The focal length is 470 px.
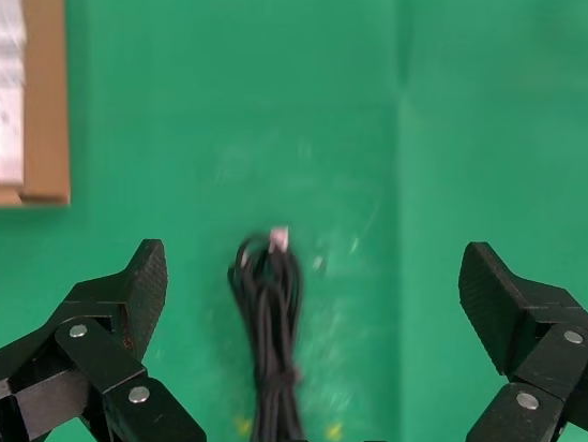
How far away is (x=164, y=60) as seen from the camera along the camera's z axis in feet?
1.029

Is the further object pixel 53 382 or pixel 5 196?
pixel 5 196

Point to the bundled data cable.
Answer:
(269, 339)

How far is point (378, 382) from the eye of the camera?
1.006ft

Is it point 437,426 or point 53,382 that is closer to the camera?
point 53,382

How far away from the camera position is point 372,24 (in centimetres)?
29.6

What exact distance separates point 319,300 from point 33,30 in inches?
10.72

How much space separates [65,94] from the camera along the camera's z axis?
323 mm

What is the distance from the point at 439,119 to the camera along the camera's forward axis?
0.961ft

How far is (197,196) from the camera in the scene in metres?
0.314

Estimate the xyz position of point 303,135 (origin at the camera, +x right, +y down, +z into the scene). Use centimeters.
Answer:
(0.6, -5.5, 30.4)

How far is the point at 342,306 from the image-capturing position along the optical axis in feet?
1.001

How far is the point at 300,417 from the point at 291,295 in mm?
84

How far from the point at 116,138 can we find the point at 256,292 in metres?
0.143

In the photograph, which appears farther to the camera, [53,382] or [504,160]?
[504,160]

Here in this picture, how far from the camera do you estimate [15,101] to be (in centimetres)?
32.7

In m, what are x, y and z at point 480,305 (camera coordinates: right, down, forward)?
(0.057, 0.026, 0.144)

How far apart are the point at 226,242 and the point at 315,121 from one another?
0.325 feet
